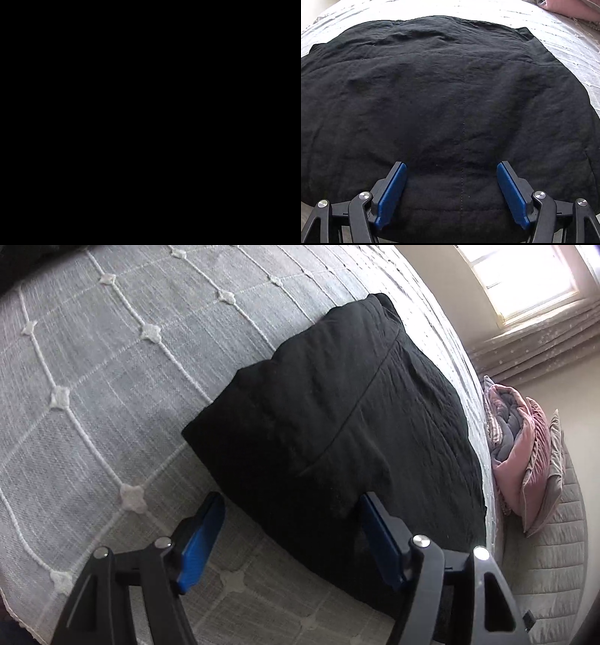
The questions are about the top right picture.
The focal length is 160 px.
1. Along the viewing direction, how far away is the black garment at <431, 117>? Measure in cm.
13.4 centimeters
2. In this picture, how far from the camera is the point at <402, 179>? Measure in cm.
10.0 centimeters
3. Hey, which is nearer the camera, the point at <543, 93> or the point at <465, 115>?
The point at <465, 115>
